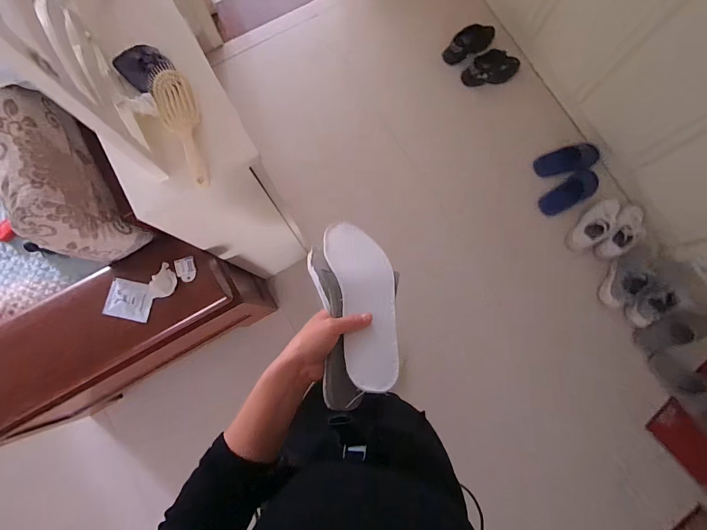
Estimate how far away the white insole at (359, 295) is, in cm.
45.6
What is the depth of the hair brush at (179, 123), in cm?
60.3
